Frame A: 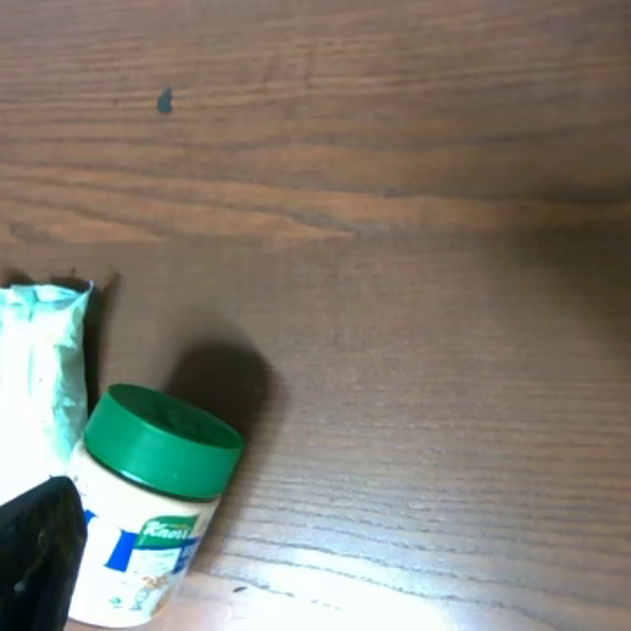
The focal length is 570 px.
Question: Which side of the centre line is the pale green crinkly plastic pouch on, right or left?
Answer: Left

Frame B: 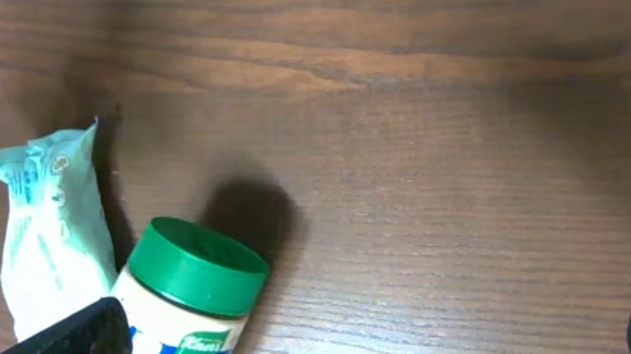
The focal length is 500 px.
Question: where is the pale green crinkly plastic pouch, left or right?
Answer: Left

